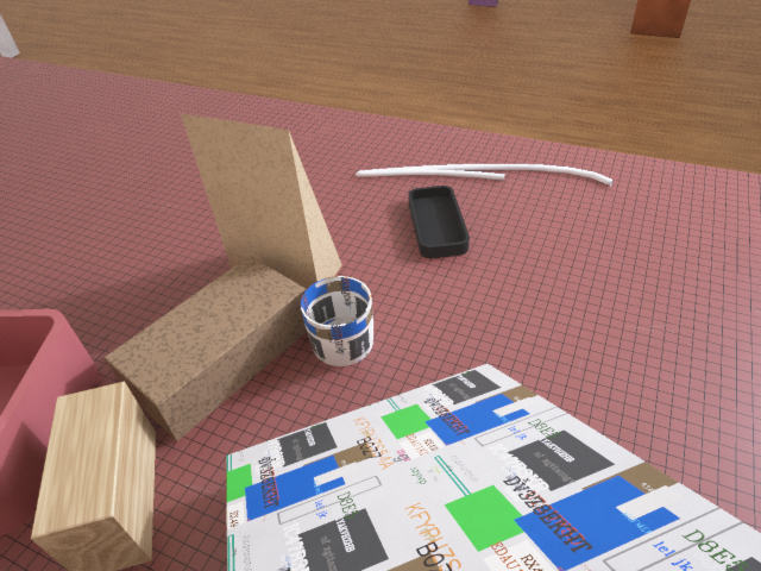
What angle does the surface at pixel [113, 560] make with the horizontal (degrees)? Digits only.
90

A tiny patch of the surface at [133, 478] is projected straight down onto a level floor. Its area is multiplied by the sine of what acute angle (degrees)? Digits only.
0

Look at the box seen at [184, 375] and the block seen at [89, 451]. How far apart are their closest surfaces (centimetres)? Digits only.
0.4

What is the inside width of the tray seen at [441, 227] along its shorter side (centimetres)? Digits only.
3.4

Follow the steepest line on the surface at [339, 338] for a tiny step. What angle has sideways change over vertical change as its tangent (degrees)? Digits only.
1

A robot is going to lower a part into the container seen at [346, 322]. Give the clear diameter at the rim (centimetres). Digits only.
4.2

